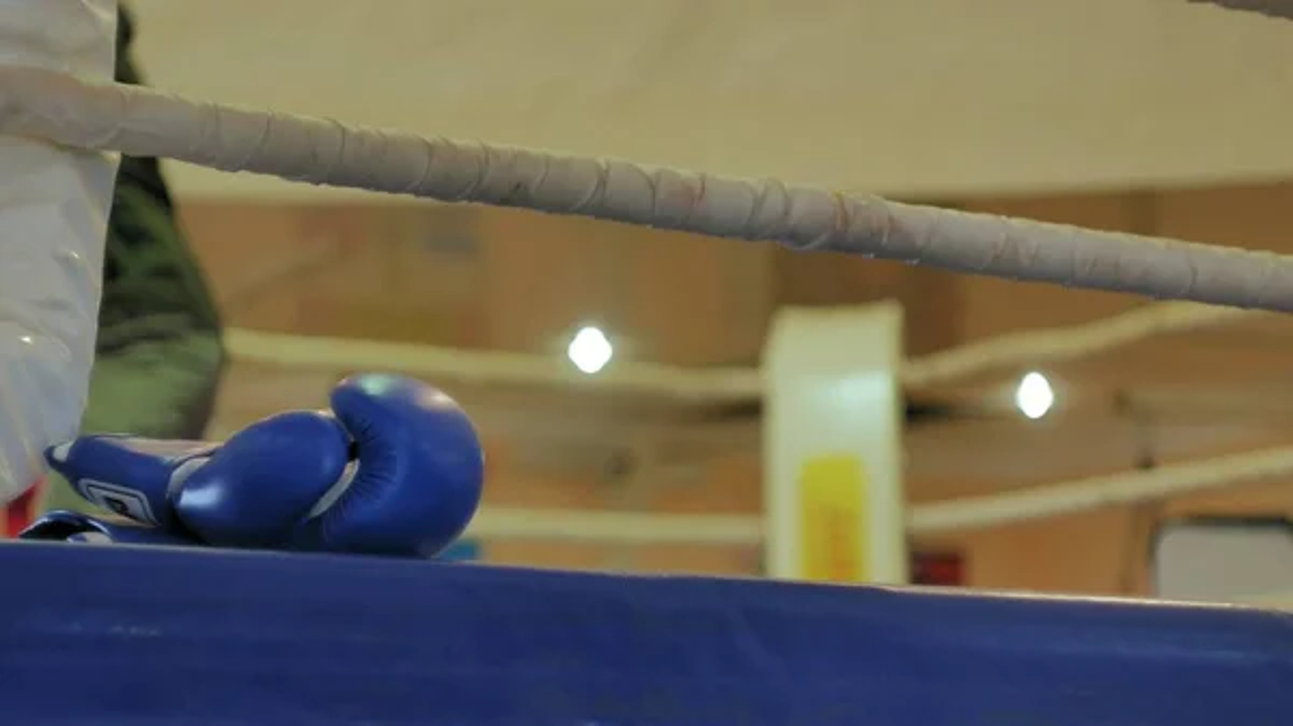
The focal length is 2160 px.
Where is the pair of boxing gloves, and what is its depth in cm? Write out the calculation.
Pixel: (289, 479)
Opposite edges: (22, 535), (483, 462)
Apparent size = sqrt((483 - 22)^2 + (535 - 462)^2) = 467 px
Actual size ≈ 31.0 cm
Depth = focal length * actual size / apparent size = 2160 * 31.0 / 467 = 143.4 cm
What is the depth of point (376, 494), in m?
1.423
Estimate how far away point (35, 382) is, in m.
1.508
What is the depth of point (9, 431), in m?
1.497
